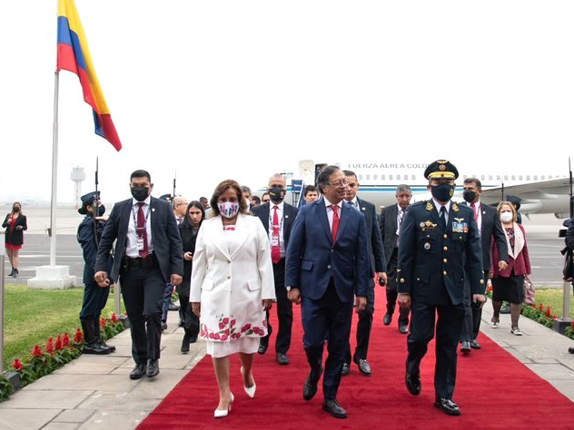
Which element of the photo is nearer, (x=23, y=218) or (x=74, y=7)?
(x=74, y=7)

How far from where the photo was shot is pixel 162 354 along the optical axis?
740cm

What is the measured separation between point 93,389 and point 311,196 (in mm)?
4162

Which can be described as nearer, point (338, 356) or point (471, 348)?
point (338, 356)

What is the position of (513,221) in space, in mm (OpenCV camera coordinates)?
(3202, 99, 8418)

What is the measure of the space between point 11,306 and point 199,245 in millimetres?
6294

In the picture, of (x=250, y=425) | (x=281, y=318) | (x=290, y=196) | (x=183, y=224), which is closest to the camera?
(x=250, y=425)

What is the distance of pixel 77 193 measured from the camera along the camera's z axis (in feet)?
151

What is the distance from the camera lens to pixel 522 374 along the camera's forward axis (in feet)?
20.1

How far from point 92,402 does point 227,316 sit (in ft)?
4.84

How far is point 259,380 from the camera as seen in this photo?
6.12 metres

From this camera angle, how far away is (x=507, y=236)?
836cm

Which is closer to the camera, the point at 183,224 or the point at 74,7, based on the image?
the point at 183,224

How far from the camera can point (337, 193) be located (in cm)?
536

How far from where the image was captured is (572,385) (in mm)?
5730

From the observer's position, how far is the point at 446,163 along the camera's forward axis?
5316 millimetres

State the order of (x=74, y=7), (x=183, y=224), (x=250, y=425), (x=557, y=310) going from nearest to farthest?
(x=250, y=425) → (x=183, y=224) → (x=557, y=310) → (x=74, y=7)

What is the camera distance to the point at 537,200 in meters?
28.2

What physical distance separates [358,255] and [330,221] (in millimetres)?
386

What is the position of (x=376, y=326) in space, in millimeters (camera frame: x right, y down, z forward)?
(1332, 1644, 9025)

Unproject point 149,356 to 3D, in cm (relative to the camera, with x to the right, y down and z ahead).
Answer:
(-137, 142, 627)

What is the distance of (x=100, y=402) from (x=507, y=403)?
11.5 ft

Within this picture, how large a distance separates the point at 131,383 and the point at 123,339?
2.26 metres
